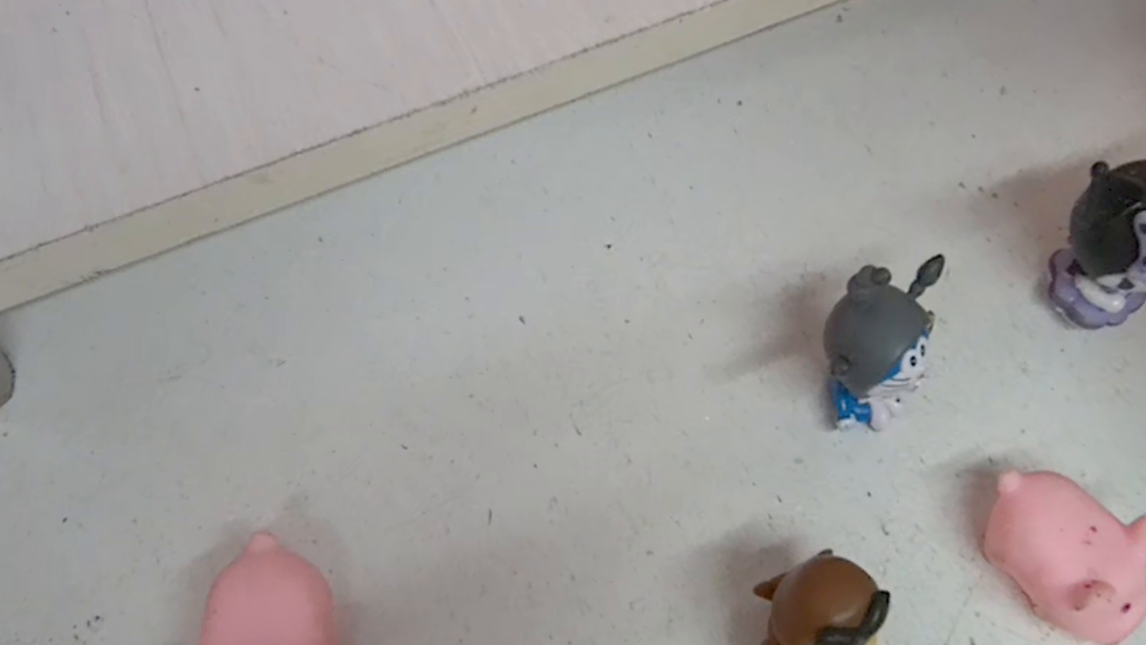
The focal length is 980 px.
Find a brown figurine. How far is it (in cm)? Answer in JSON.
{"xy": [832, 602], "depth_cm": 22.3}
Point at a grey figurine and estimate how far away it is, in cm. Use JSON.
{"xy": [881, 331], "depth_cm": 25.5}
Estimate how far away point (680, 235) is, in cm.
31.1
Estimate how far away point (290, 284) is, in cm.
29.5
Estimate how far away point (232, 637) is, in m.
0.229
